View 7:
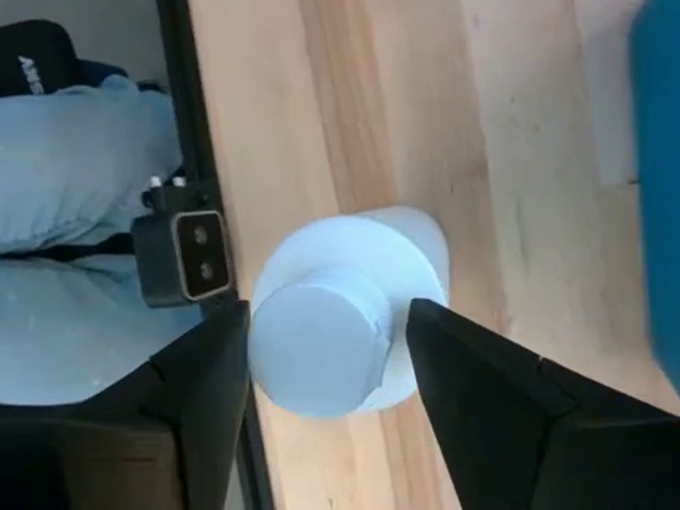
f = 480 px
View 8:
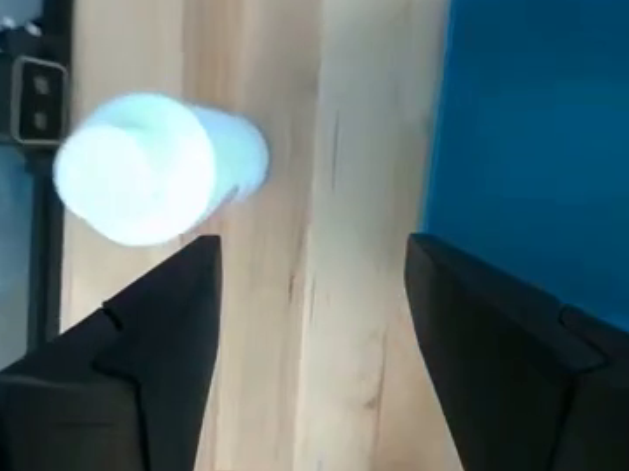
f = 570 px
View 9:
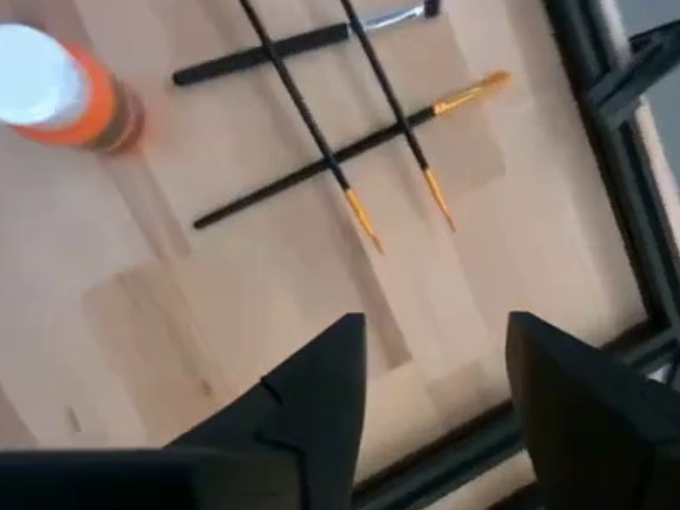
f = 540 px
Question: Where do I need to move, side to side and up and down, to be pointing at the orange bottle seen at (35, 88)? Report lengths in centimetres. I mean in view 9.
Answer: 11.0 cm left, 4.5 cm up

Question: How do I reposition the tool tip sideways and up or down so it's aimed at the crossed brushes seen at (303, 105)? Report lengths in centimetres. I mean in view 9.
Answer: 5.5 cm left, 2.9 cm up

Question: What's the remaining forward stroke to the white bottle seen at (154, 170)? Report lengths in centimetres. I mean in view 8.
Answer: 5.5 cm

